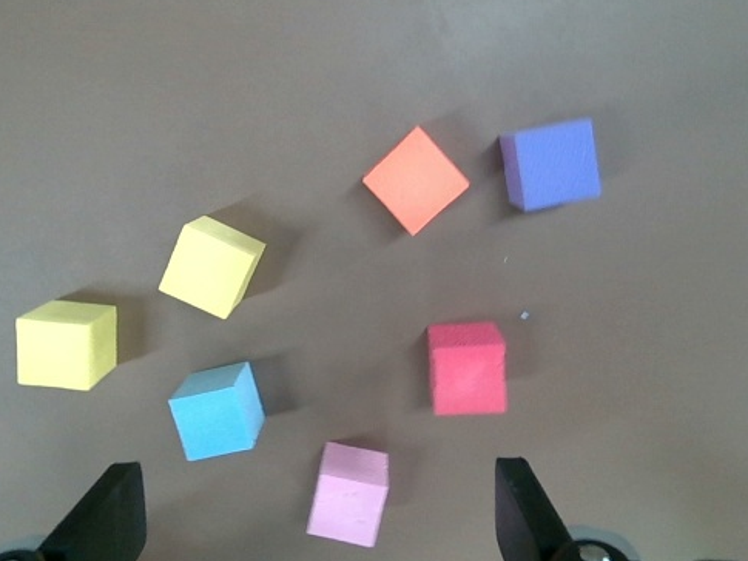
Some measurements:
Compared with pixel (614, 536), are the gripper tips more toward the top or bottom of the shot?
top

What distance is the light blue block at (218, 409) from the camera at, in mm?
510

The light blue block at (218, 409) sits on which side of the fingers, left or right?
left

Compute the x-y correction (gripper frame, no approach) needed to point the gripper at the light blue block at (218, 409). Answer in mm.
107 left, 113 down

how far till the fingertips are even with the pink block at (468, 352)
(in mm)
325

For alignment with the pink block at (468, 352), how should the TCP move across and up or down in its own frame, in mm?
103 right, 60 down

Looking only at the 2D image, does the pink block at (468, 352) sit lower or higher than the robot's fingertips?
higher

